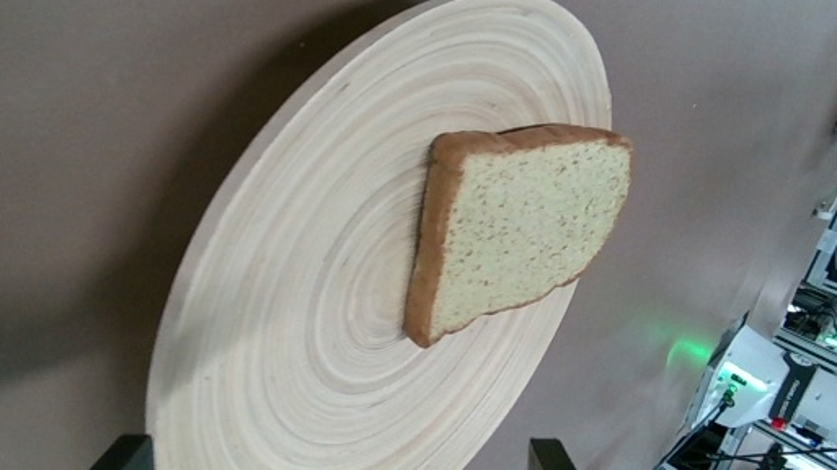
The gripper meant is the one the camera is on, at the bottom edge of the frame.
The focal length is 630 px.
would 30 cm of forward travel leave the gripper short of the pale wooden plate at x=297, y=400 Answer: Nope.
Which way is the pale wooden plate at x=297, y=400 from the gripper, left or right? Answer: Left.
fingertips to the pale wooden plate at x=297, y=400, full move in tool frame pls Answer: 3.0 cm to the left, 3.6 cm down, 12.5 cm forward.
